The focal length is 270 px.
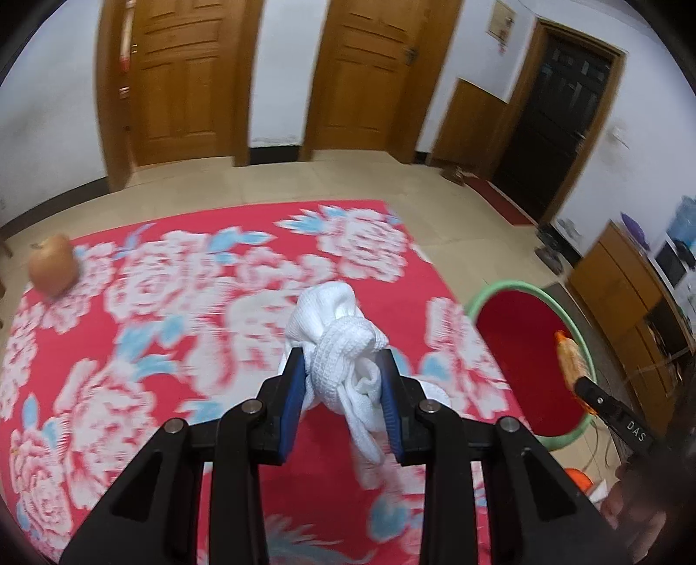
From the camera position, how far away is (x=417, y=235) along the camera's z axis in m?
1.348

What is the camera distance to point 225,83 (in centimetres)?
118.6

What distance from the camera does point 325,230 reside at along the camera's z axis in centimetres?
31.6

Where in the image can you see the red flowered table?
(174, 304)

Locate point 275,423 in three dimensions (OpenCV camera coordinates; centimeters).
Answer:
(-2.1, 4.1, 7.2)

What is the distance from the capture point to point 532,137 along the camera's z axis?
5.847 feet

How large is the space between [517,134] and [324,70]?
1.972 metres

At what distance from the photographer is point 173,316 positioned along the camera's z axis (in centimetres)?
20.0

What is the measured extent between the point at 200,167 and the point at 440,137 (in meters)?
1.907

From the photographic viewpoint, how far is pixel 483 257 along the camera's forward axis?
1355mm

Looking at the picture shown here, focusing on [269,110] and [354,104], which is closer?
[269,110]

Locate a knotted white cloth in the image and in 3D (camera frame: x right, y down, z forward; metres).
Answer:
(337,335), at (-0.003, 0.020, 0.111)

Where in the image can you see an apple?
[52, 270]

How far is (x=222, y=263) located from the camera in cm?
25.1

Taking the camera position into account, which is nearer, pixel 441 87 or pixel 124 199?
pixel 124 199

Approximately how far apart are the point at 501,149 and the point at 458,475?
9.709ft

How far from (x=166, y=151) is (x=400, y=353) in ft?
6.674

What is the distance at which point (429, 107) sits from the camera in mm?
1680

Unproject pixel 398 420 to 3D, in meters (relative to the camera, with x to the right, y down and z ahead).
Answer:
(0.016, 0.040, 0.073)

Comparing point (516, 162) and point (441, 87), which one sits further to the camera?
point (516, 162)
